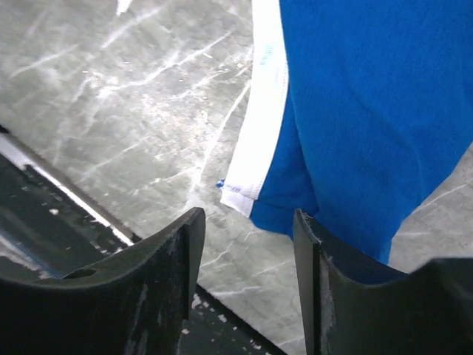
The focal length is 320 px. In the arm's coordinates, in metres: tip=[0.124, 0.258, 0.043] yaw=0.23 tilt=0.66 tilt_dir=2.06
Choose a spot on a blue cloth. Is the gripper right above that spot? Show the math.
Blue cloth: at (406, 66)
Where the gripper would land: (263, 195)
Error right in the image ≈ 0.069 m
Error up in the image ≈ 0.067 m
Image right, in the arm's axes = (cos(yaw), sin(yaw)) = (cos(0.23), sin(0.23)) = (0.974, 0.228)
Image up, in the arm's axes = (-sin(yaw), cos(yaw)) = (-0.228, 0.974)
Move = error right * image right + error up * image up = 0.069 * (0.974, 0.228) + 0.067 * (-0.228, 0.974) = (0.052, 0.081) m
Target = tip + move = (0.124, 0.258) + (0.052, 0.081) = (0.176, 0.339) m
Distance to move = sqrt(0.052^2 + 0.081^2) = 0.096 m
Lined up (within 0.02 m)? 0.096 >= 0.02, so no
